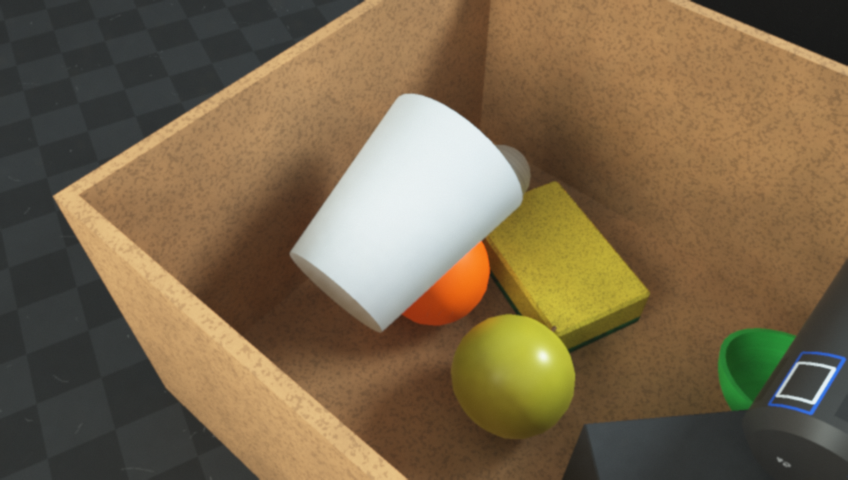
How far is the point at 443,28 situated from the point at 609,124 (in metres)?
0.12

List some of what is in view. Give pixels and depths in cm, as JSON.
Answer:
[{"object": "sponge", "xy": [563, 270], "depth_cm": 44.5}]

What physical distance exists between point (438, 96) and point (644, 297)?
18.6 centimetres

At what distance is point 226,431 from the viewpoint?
0.37 m

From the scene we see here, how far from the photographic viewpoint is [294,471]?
31.1 centimetres

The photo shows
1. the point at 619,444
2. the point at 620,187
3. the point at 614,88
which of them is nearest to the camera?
the point at 619,444

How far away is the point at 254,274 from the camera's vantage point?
0.43 m

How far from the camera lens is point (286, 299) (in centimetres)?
46.9

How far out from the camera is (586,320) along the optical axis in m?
0.42

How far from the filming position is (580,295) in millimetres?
434

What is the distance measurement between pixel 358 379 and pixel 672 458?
0.620ft

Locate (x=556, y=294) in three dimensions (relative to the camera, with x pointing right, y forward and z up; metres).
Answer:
(0.079, 0.434, -0.033)

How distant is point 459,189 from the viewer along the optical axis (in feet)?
1.13

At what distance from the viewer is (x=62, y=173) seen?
54.4 centimetres

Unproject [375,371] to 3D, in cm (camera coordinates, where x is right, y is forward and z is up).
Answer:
(-2.9, 43.7, -7.9)

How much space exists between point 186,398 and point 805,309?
376 millimetres

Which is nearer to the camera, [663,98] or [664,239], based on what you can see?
[663,98]

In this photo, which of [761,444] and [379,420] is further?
[379,420]
